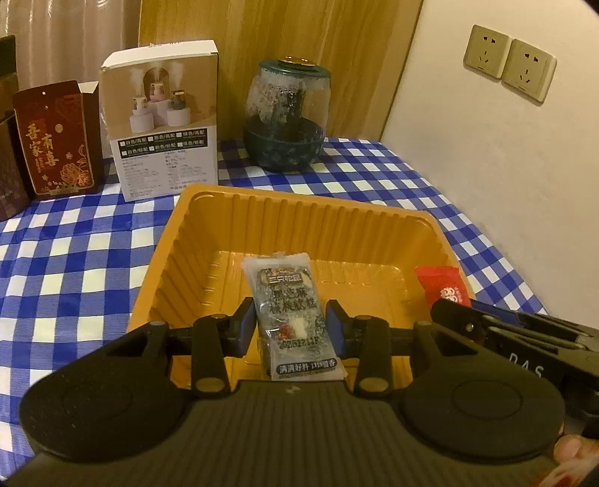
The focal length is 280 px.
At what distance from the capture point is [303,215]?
0.279 m

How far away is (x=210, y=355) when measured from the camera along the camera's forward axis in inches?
2.87

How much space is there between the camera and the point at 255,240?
0.290 metres

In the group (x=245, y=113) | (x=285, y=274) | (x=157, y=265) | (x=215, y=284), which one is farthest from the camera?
(x=245, y=113)

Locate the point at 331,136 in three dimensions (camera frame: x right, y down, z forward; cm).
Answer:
(8.2, -21.2, 55.8)

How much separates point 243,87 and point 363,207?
0.973 ft

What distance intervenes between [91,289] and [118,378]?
0.763 feet

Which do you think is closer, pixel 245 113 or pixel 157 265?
pixel 157 265

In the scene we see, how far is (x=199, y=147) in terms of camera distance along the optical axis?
1.039ft

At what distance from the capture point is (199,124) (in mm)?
295

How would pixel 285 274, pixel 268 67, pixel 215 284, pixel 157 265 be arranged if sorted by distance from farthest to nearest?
1. pixel 268 67
2. pixel 215 284
3. pixel 157 265
4. pixel 285 274

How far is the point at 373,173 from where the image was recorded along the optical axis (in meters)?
0.483

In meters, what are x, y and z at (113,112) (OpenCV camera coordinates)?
(-0.199, -0.139, 0.242)

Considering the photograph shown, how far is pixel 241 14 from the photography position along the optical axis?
0.321m

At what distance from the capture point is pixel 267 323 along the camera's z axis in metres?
0.141

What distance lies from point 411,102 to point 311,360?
565 mm

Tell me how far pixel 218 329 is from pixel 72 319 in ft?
0.683

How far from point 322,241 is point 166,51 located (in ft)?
0.917

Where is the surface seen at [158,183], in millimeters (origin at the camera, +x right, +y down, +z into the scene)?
(-173, -69, 328)

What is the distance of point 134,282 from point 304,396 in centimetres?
24.7

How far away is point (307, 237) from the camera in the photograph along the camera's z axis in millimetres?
292

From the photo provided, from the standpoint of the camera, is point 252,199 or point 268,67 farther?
point 268,67

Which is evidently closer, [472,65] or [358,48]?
[472,65]
